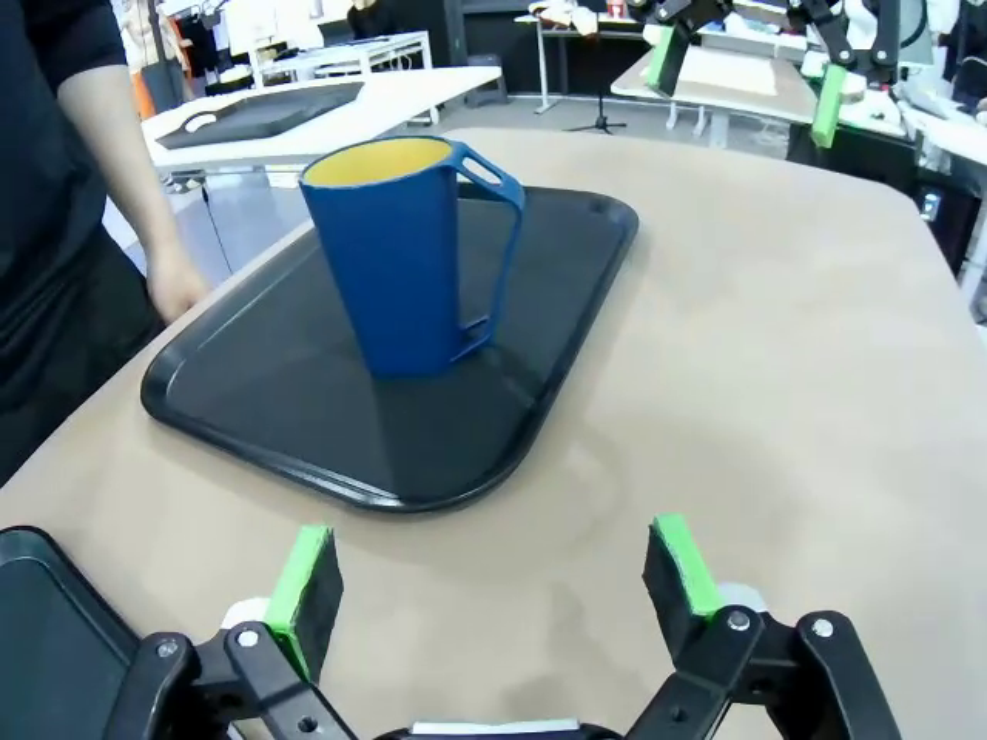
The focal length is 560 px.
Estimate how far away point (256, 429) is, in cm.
28.9
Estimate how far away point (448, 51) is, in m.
4.334
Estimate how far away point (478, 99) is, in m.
4.453
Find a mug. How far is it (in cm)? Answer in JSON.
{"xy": [409, 255], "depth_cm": 25.8}
